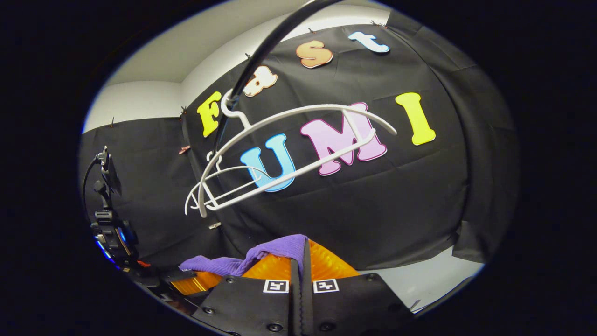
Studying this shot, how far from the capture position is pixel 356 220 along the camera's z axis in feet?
2.393

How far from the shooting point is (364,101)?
59.6cm

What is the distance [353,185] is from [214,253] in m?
1.192

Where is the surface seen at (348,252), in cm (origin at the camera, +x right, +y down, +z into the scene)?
(30.8, 57.8, 79.0)

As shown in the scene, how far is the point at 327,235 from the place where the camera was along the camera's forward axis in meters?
0.795

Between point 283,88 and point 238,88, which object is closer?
point 238,88

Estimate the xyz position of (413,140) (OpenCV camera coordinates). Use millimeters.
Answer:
(560, -175, 565)

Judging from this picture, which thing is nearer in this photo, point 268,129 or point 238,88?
point 238,88

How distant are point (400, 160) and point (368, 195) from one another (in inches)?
9.97

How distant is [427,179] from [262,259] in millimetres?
857

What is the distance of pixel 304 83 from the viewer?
0.655 metres

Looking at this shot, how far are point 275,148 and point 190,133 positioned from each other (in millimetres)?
773

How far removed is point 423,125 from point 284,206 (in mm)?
916

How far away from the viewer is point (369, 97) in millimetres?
584

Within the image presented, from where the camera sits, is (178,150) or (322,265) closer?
(322,265)

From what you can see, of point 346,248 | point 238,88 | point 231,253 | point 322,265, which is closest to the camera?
point 322,265

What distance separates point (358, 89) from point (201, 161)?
3.731 ft

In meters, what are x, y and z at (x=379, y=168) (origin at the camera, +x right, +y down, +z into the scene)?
(0.378, -0.021, 0.644)

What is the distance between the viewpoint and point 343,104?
0.629m

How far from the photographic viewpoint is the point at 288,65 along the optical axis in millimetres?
649

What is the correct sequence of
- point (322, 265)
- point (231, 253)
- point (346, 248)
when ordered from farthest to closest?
point (231, 253), point (346, 248), point (322, 265)

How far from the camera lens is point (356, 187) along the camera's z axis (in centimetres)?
69.3

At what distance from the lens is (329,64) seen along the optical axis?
590 mm
